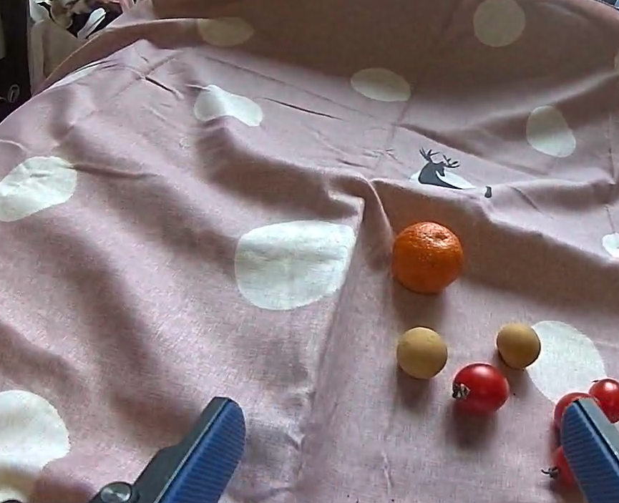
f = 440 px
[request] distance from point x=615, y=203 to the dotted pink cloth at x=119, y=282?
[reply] 0.472 metres
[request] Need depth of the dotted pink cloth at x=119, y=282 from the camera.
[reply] About 0.215 metres from the camera.
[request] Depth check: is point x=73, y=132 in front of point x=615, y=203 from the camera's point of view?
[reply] yep
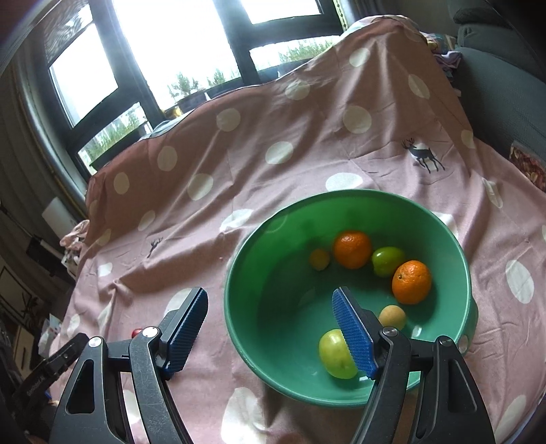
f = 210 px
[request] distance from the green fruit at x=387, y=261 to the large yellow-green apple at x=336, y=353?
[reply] 0.109 metres
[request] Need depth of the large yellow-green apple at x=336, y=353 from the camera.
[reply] About 0.143 metres from the camera.
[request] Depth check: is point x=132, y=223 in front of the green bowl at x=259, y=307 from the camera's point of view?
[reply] nope
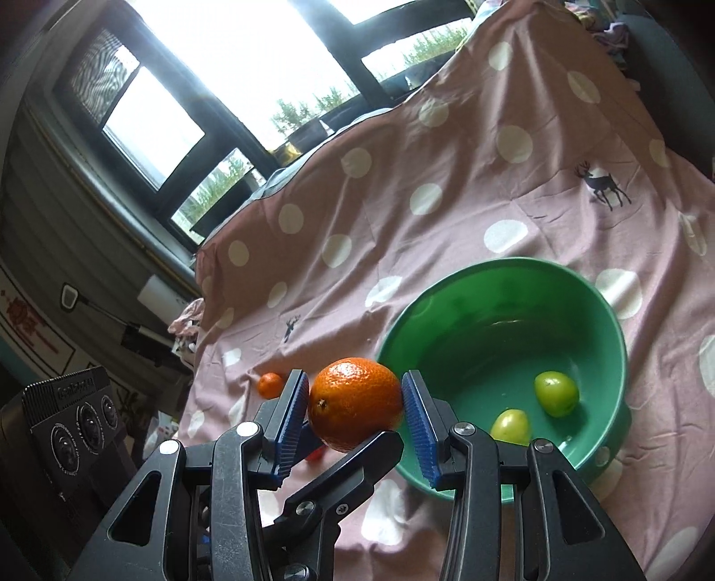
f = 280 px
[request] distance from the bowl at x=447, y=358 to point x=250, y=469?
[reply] 0.244 metres
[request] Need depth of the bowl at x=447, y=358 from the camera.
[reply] About 0.275 metres from the camera.
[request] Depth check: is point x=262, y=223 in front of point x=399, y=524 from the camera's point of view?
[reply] nope
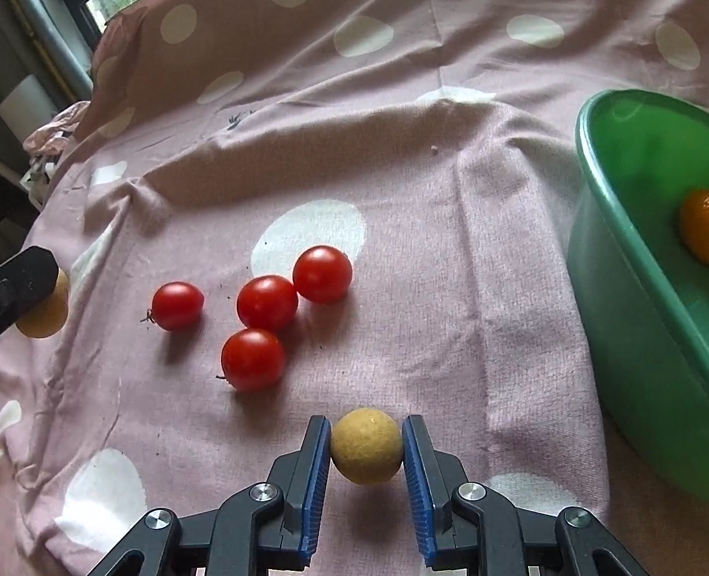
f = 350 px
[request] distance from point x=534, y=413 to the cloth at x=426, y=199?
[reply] 0.130 metres
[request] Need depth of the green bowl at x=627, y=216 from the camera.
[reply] About 0.069 metres from the camera.
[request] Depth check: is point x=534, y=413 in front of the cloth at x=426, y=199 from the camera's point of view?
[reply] yep
